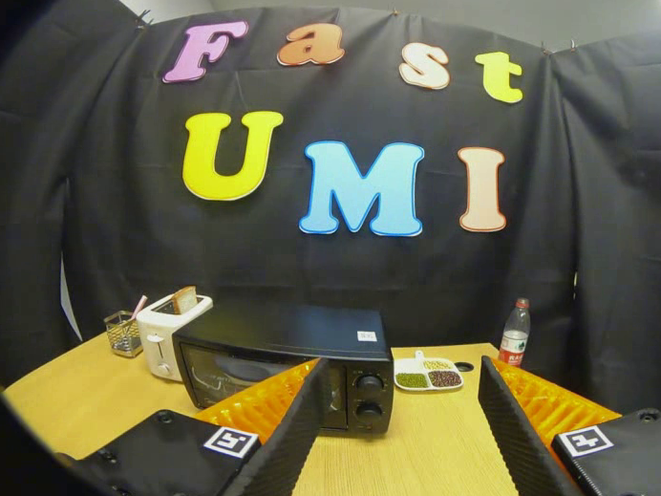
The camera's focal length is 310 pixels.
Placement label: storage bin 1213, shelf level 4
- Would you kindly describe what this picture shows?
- Two orange gripper fingers extend over a wooden table bearing a white toaster, a black toaster oven, a divided dish and a bottle, in front of a black curtain decorated with colourful letters.
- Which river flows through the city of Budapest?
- The Danube
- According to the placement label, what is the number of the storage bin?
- 1213
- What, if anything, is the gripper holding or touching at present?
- Nothing; the gripper is empty.
- Next: pixel (x=389, y=442) or the square black-and-white marker @ (x=231, y=442), which is closer to the camera? Answer in JSON.
- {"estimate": "square black-and-white marker @ (x=231, y=442)"}
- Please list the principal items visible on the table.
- Toaster, toaster oven, bottle, divided dish, mesh holder
